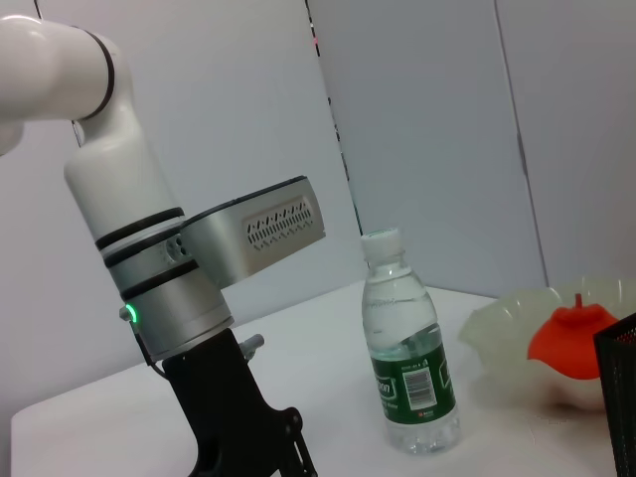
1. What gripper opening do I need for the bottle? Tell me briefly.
Best guess: 5.8 centimeters.
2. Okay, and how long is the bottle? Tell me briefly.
Somewhere around 17.9 centimeters.
